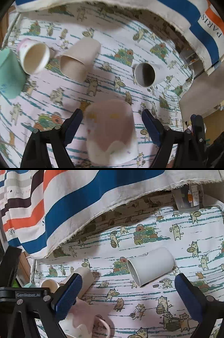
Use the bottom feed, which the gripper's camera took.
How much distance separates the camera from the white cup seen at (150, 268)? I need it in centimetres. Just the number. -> 26.3
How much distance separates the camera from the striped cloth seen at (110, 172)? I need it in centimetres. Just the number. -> 23.9
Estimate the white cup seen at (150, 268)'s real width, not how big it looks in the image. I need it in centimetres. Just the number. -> 7.1
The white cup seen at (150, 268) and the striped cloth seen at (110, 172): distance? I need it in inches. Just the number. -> 10.0
